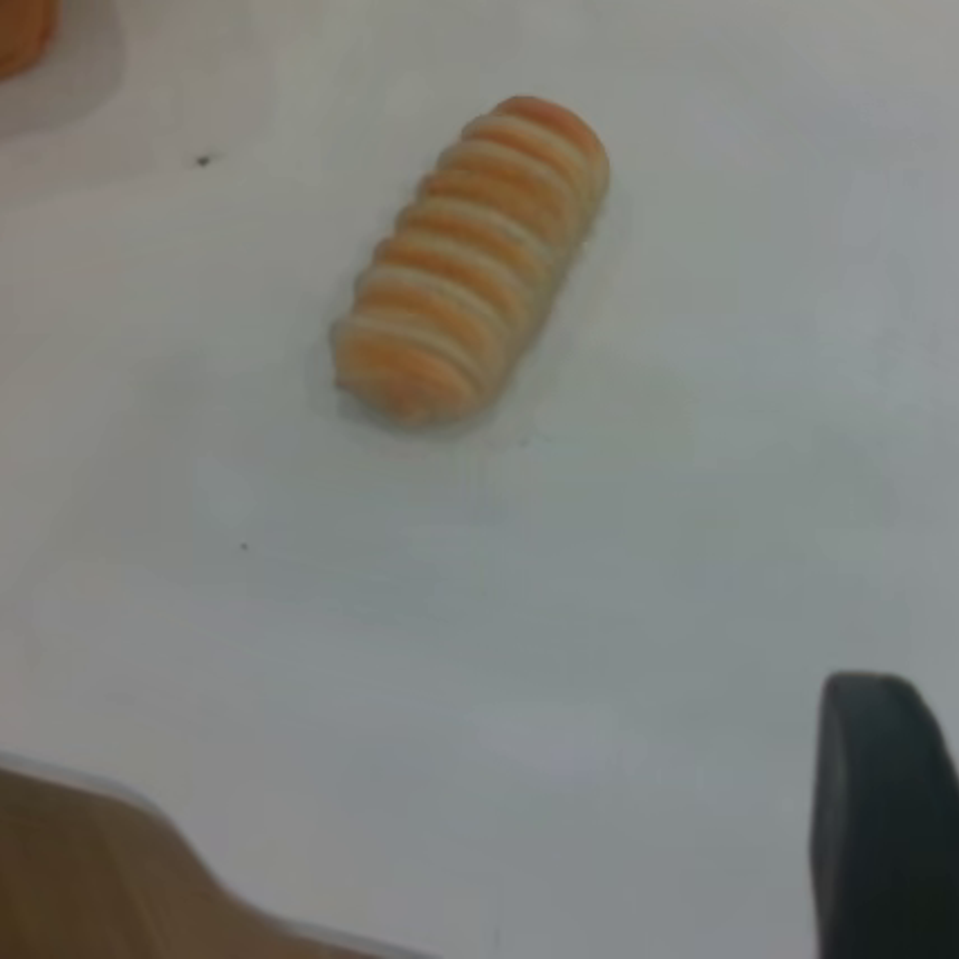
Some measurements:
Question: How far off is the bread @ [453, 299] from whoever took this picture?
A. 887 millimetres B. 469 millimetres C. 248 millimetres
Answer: B. 469 millimetres

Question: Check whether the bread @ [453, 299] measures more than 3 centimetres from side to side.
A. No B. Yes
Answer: B. Yes

